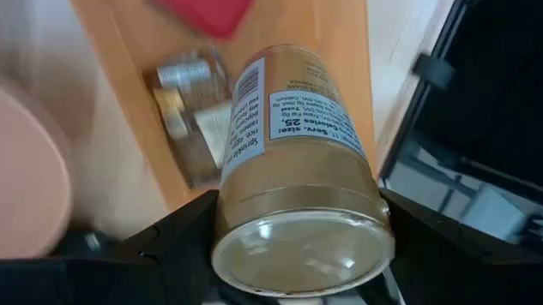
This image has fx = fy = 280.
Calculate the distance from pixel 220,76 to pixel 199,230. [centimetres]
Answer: About 19.9 centimetres.
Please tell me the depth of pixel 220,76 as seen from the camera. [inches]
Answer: 10.0 inches, roughly.
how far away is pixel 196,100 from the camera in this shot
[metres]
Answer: It's about 0.253 metres away.
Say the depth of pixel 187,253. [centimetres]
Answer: Somewhere near 7.1 centimetres.
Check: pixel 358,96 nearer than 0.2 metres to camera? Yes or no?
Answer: No.
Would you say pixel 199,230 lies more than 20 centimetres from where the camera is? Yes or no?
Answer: No.
